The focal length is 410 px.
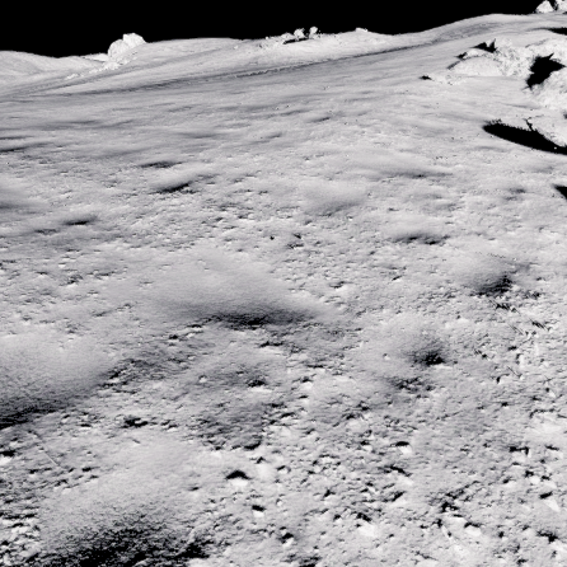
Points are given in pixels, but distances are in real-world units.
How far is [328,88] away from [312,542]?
1190cm

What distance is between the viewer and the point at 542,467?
2187 mm

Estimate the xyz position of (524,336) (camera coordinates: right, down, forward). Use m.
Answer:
(1.91, 0.43, 3.21)

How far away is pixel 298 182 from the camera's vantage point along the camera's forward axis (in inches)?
230

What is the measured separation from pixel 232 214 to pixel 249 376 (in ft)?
9.18

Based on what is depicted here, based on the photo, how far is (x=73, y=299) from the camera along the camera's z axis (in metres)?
3.36

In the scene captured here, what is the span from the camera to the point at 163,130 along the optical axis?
28.9ft

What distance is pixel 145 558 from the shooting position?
5.30 ft

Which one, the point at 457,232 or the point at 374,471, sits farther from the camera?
the point at 457,232

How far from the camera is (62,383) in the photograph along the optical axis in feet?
8.21

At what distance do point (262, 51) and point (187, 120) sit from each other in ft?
127

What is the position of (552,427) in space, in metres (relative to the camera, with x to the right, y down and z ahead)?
(1.67, 0.90, 2.45)

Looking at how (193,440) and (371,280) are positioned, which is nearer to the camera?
(193,440)

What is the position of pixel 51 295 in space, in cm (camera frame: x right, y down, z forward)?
(-194, 11, 339)

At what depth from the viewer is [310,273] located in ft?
13.0

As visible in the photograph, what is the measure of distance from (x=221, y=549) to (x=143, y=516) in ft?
1.32

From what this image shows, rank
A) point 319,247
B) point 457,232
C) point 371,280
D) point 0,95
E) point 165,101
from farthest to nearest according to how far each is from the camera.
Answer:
point 0,95 > point 165,101 > point 457,232 > point 319,247 > point 371,280

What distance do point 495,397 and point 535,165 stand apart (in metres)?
5.75

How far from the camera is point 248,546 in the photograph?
169 centimetres

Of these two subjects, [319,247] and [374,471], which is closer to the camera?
[374,471]

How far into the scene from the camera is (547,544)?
181cm

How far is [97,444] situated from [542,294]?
381 centimetres

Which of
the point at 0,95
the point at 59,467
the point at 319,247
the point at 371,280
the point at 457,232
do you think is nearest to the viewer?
the point at 59,467
